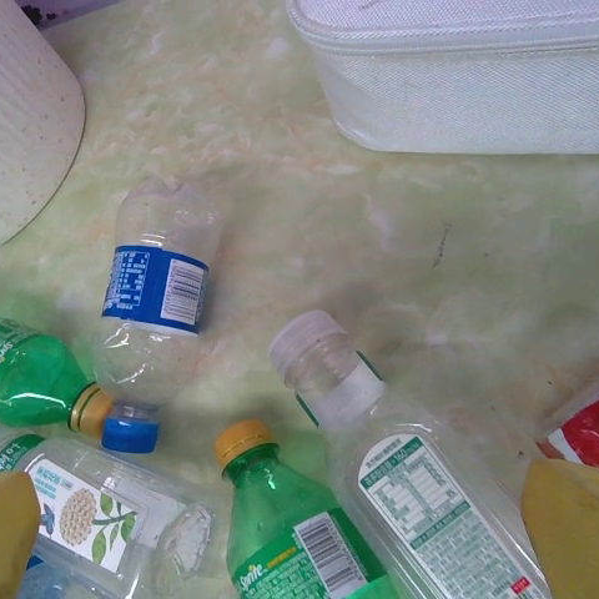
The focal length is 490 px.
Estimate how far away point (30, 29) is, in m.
0.37
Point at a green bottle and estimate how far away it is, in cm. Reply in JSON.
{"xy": [14, 373], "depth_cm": 28.4}
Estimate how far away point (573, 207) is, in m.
0.26
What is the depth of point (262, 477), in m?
0.23
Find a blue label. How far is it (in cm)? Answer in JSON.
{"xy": [156, 287], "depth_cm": 26.4}
